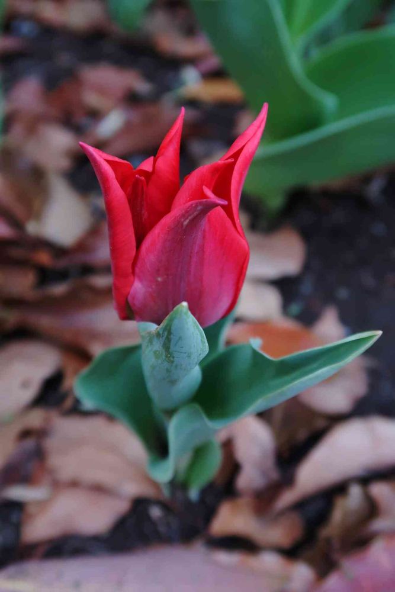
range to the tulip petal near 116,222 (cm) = 21
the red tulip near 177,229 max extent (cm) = 6
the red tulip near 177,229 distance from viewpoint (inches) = 8
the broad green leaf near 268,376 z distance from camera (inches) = 10
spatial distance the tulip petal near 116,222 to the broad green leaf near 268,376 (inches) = 3
